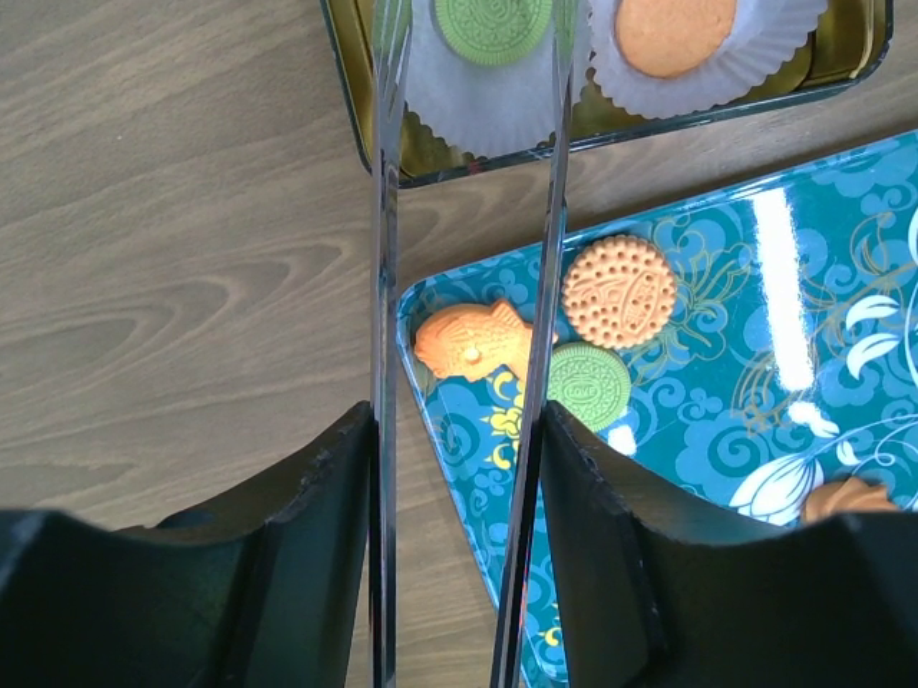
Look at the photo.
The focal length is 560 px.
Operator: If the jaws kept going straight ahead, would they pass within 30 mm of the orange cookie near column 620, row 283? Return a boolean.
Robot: false
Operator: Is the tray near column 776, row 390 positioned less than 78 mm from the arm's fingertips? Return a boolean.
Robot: false
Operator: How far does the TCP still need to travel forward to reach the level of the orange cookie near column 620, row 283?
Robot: 90 mm
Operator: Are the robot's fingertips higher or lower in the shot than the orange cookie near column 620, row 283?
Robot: lower
